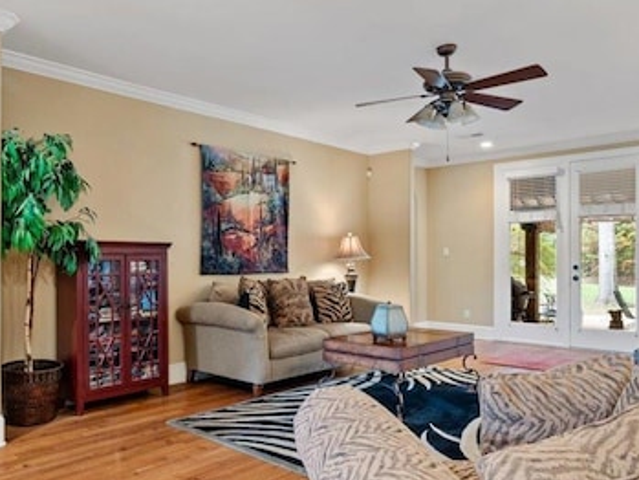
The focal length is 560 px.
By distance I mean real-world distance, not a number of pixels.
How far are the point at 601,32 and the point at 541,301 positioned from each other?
4.49 m

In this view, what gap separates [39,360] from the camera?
3.84m

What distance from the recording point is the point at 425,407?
4.22 meters

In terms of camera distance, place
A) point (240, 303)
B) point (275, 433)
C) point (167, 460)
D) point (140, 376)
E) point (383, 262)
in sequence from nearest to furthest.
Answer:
point (167, 460) → point (275, 433) → point (140, 376) → point (240, 303) → point (383, 262)

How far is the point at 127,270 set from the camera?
4.08m

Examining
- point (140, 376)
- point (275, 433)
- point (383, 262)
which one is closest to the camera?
point (275, 433)

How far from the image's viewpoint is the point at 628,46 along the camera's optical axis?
437cm

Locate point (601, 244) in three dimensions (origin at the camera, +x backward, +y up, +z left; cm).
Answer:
(-746, -7, -339)

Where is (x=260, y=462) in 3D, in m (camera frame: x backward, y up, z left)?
(-3.04, -1.24, 0.34)

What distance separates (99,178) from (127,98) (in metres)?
0.76

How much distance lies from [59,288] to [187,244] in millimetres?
1358

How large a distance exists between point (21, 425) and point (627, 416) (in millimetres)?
3586

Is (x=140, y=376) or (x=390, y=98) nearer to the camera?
(x=140, y=376)

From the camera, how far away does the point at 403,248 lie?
7.28m

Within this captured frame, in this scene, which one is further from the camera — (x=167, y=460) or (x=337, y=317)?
(x=337, y=317)

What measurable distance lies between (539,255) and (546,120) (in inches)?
84.2

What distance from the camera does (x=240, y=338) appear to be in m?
4.50

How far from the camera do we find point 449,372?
17.9 feet

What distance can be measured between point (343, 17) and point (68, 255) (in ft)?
7.92

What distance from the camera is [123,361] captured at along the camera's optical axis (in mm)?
4037

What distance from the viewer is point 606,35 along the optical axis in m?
4.14

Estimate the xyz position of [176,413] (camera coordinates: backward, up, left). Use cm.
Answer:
(-390, -127, 105)

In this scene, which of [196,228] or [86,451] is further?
[196,228]
